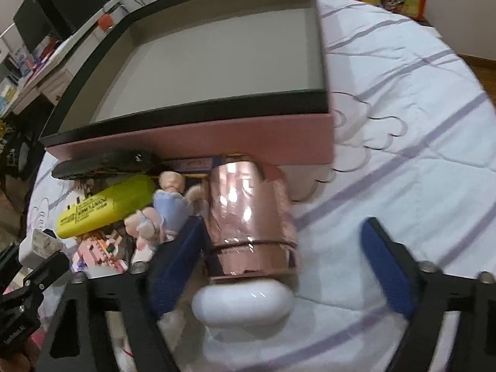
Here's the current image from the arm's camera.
### Width across the shiny rose-gold metal cup, please. Give it in cm.
around 3.7 centimeters

### Is the yellow highlighter nearer the camera than the shiny rose-gold metal cup, or is it the reverse?
the shiny rose-gold metal cup

### Estimate the true distance between the yellow highlighter at (122, 199) and the shiny rose-gold metal cup at (251, 228). Give it in cm.
around 9.7 centimeters

